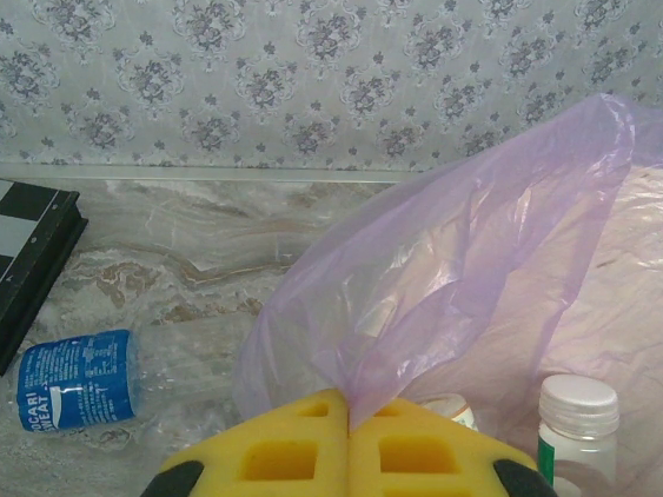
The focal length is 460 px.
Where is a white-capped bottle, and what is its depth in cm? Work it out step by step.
Pixel: (114, 375)
Endpoints: (98, 333), (112, 421)
Size in the image = sqrt((112 - 98)**2 + (421 - 333)**2) = 89 px
Real size ~ 6.3 cm
Depth = focal length * real size / size in the image = 460 * 6.3 / 89 = 32.6 cm
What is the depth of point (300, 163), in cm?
59.0
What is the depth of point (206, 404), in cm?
37.8
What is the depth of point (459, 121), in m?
0.583
